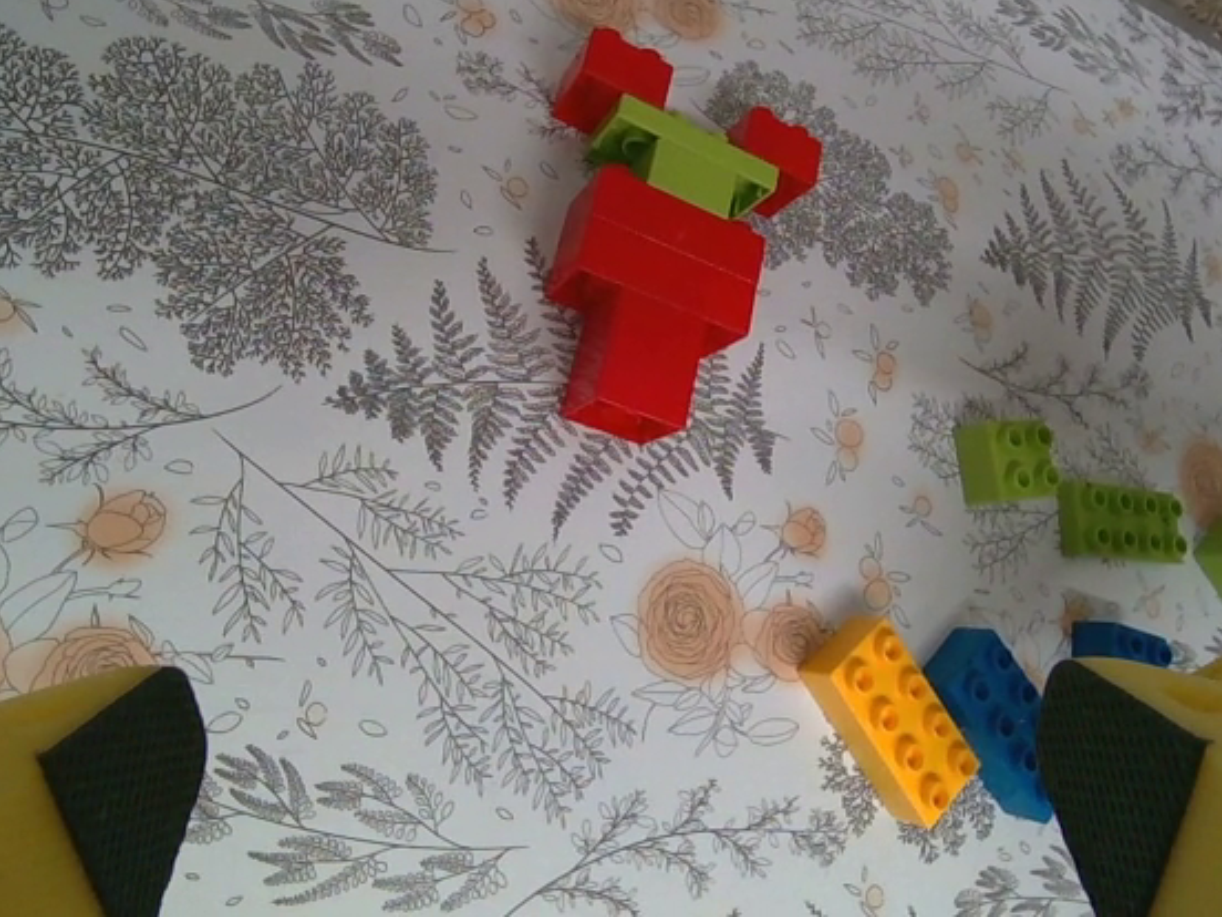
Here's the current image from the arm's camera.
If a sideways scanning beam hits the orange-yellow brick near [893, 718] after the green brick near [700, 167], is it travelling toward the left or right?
right
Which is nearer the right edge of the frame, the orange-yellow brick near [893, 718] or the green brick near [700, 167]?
the orange-yellow brick
